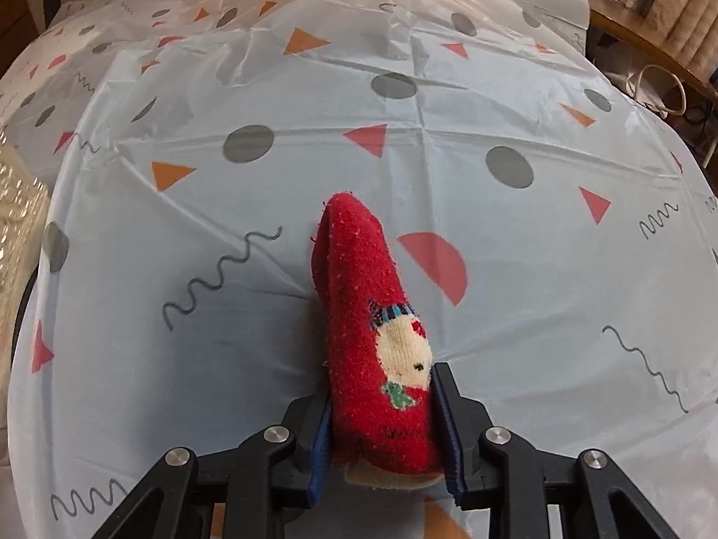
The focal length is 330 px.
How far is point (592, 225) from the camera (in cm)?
16.6
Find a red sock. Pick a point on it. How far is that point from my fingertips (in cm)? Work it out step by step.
Where the fingertips would meet: at (388, 374), depth ≈ 12.9 cm
Red sock: at (372, 333), depth ≈ 9.9 cm
Ahead = object depth − fingertip depth = 9.9 − 12.9 = -3.0 cm
Right of the fingertips ≈ -0.5 cm
Down from the fingertips ≈ -2.1 cm
Distance = √(ahead² + right² + down²) = √((-3.0)² + (-0.5)² + (-2.1)²) = 3.7 cm
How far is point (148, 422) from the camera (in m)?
0.10
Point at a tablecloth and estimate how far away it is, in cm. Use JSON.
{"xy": [177, 230], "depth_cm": 14.0}
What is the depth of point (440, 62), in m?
0.21
